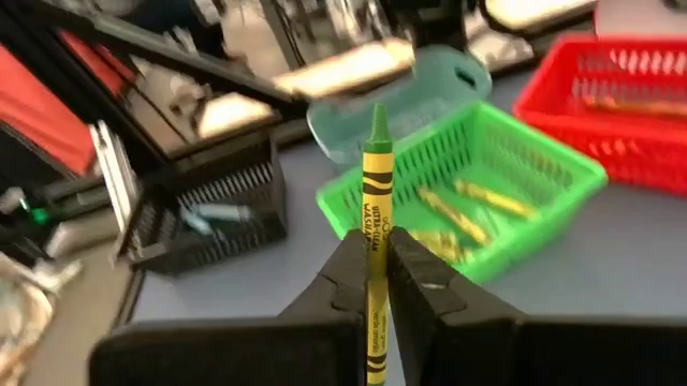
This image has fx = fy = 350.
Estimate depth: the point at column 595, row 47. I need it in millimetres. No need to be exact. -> 288 millimeters or so.
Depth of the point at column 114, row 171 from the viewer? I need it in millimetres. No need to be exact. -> Somewhere near 366 millimeters.
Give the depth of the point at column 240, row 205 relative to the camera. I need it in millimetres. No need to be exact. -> 374 millimeters from the camera.
